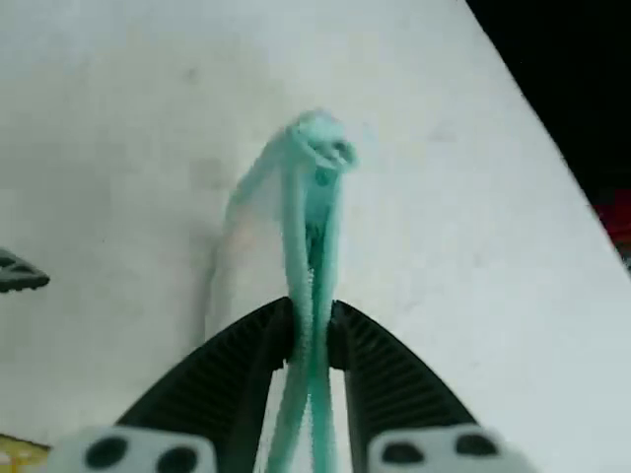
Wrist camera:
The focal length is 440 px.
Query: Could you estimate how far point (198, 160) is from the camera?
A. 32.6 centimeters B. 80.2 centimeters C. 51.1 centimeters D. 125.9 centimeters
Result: A
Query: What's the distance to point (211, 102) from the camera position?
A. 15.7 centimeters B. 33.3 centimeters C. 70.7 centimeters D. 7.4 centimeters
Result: B
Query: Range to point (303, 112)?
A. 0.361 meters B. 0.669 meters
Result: A
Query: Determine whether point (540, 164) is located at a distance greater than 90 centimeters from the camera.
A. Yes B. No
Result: B
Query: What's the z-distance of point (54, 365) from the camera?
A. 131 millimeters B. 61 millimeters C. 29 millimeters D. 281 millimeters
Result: D
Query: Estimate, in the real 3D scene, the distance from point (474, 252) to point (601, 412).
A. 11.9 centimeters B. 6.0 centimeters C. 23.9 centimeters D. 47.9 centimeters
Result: C
